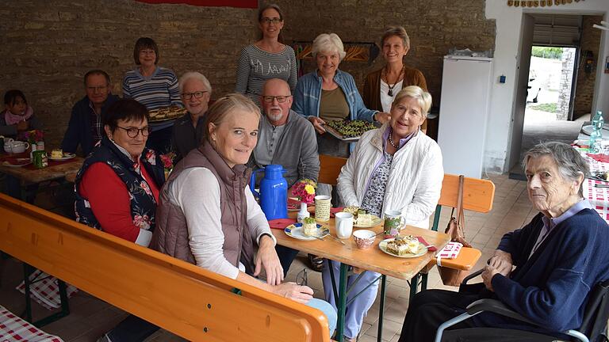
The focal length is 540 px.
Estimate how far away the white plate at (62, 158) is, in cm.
406.2
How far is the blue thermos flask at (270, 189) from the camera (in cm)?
265.0
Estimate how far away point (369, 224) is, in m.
2.621
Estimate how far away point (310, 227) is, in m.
2.439
